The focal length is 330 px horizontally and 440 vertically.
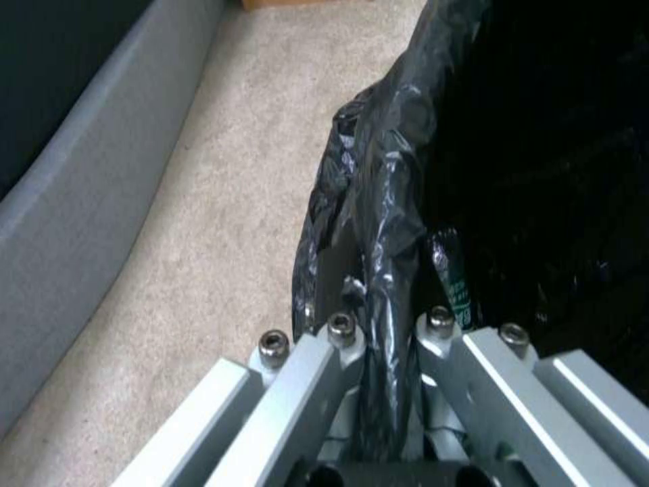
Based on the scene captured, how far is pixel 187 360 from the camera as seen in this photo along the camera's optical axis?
486 millimetres

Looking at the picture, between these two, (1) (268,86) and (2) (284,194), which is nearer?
(2) (284,194)

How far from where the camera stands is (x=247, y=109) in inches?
28.96

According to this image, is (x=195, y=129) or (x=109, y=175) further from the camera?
(x=195, y=129)

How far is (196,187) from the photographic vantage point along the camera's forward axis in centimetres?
65.9

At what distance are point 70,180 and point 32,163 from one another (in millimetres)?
48

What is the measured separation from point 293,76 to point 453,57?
2.257 ft

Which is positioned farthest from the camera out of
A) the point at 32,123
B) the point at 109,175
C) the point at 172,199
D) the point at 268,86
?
the point at 268,86

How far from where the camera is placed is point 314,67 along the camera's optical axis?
0.746m

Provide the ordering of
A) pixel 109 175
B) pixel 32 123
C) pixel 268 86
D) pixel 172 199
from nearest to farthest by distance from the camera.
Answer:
pixel 32 123
pixel 109 175
pixel 172 199
pixel 268 86

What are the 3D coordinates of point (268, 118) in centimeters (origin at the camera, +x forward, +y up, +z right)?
(70.4, 20.6, -11.9)

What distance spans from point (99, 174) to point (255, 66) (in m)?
0.409

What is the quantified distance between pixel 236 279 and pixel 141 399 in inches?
7.35

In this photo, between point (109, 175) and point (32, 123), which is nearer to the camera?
point (32, 123)

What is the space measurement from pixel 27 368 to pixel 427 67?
0.663m

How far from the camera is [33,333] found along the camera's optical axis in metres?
0.503

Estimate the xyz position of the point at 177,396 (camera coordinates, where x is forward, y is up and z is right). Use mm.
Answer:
(464, -159, -208)

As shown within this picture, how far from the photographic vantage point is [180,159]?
0.714m

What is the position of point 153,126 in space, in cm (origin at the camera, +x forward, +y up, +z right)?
(67.5, 18.5, -35.1)

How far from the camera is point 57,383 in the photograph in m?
0.529

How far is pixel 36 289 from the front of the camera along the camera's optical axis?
49.2 cm

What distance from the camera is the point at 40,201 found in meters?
0.477

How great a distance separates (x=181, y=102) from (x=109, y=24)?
19.0cm
